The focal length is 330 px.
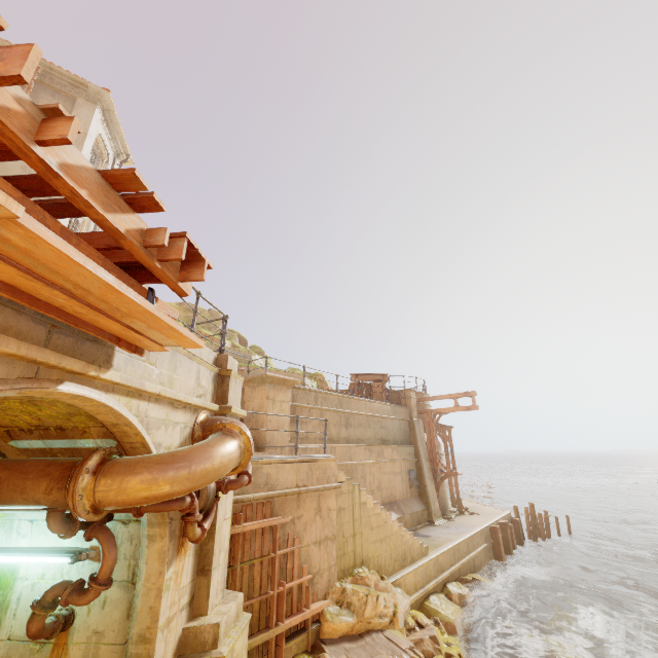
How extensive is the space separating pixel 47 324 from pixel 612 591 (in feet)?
73.6

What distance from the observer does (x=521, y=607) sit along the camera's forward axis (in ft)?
43.7

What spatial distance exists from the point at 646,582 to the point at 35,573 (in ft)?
77.9

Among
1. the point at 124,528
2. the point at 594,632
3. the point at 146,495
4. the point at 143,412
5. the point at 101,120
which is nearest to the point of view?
the point at 146,495

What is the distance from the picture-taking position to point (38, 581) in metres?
4.21

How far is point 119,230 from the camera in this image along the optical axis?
8.08ft

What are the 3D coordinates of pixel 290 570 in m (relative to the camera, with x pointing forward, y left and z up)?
(7.10, 0.83, -5.20)

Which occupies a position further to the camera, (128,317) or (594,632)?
(594,632)

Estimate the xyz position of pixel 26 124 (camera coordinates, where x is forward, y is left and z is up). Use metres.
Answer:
(1.77, 1.63, 1.10)

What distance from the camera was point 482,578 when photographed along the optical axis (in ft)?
45.0

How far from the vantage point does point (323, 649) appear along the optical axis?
6809 mm

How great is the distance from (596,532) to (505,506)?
499 inches

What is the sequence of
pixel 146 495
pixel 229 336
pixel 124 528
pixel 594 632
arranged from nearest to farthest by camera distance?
pixel 146 495
pixel 124 528
pixel 594 632
pixel 229 336

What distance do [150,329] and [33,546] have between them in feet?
12.6

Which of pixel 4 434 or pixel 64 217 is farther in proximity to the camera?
pixel 4 434

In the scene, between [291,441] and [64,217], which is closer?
[64,217]

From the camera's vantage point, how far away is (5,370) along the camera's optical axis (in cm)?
234

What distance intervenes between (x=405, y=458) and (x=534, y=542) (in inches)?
407

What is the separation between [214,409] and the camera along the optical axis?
18.1ft

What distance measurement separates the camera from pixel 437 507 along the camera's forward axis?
17.5 meters

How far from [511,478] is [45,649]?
8592 cm

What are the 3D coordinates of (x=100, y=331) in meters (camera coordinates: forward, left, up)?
(2.95, 2.05, -0.02)

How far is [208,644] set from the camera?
4.50 meters
